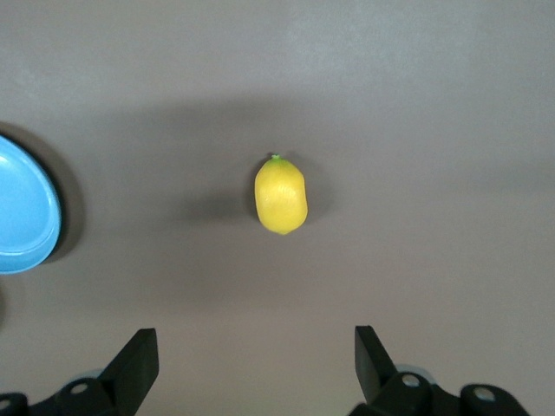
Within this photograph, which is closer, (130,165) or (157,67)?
(157,67)

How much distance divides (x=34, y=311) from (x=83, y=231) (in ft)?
0.561

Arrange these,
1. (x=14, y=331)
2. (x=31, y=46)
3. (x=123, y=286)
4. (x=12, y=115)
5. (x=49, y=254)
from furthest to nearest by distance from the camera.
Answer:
(x=14, y=331) > (x=123, y=286) > (x=49, y=254) > (x=12, y=115) > (x=31, y=46)

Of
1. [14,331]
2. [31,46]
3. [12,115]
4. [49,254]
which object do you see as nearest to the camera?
[31,46]

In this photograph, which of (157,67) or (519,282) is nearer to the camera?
(157,67)

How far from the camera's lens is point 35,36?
36.5cm

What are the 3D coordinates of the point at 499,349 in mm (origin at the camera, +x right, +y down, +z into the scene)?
(324, 207, 489)

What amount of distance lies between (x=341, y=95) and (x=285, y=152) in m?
0.090

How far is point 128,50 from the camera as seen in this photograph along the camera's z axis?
1.200 feet

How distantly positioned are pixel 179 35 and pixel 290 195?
0.689 feet

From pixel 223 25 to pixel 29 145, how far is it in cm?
27.9

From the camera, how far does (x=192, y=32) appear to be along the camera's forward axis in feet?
1.171

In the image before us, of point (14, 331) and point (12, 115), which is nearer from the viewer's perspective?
point (12, 115)

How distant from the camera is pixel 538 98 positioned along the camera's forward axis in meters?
0.366

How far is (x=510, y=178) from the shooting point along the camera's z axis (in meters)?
0.398

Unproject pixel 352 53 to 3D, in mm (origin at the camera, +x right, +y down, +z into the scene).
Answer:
(78, -167, 358)

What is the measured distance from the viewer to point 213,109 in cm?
38.5

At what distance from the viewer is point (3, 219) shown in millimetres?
437

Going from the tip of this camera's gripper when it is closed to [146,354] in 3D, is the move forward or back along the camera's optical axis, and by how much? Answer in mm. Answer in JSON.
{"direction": "back", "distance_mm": 27}

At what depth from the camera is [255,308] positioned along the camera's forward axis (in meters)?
0.481

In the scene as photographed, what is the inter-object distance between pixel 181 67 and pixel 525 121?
39.1 cm

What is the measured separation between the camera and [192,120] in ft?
1.279

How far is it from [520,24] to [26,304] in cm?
72.4

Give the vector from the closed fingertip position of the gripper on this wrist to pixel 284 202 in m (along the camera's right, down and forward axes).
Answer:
(0.016, -0.067, 0.198)

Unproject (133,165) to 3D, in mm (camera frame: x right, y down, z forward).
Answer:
(-180, -54, 413)

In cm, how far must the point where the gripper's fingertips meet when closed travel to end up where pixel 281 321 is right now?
33.9

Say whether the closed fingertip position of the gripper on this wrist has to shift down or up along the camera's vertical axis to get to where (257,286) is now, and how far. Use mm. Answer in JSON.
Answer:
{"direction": "down", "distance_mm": 47}
